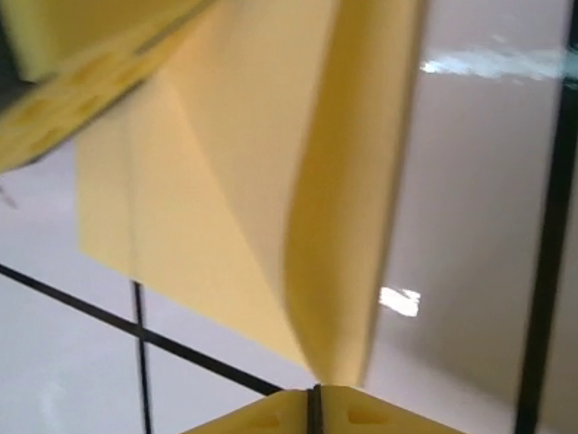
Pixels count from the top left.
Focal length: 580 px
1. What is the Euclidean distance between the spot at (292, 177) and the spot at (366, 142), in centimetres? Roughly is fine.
Approx. 2 cm
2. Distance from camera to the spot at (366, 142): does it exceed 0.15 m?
No
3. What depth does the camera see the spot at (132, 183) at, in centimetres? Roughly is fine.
Approx. 14 cm
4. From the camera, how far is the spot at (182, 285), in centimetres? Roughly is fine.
Approx. 14 cm
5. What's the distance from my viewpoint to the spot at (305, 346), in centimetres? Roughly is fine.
Approx. 12 cm
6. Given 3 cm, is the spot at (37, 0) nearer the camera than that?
No
